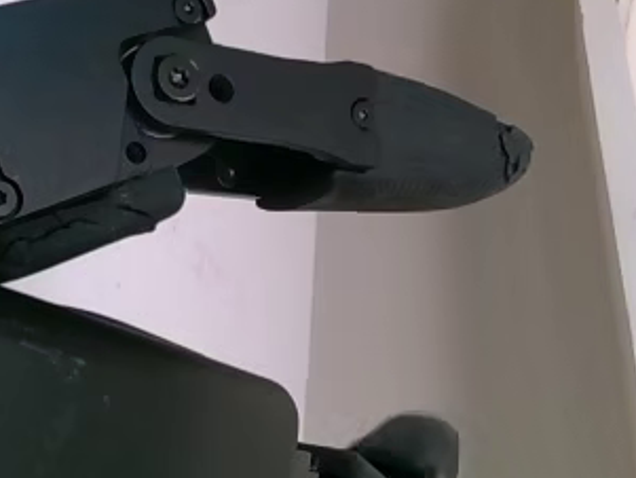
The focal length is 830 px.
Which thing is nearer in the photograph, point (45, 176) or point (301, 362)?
point (45, 176)

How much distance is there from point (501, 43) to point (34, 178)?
81.9cm

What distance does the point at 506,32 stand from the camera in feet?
2.782

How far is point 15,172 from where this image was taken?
7.5 cm

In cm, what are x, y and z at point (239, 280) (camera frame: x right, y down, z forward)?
(-5.2, 2.7, 54.6)

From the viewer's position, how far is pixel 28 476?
0.211ft

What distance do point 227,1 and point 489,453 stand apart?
1.426 feet

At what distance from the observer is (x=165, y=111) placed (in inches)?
3.33

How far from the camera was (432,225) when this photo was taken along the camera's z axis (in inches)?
31.16

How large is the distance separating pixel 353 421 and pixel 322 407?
29mm

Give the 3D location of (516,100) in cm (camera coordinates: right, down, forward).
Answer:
(19.2, -13.6, 82.3)

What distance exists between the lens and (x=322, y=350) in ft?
2.465

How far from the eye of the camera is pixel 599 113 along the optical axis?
0.732m

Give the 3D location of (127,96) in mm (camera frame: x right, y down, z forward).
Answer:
(-20, -15, 84)

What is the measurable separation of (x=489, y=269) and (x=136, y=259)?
0.443 m

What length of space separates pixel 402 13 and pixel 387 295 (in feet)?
0.999

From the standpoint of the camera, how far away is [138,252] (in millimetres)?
405

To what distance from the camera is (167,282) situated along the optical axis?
43.7cm
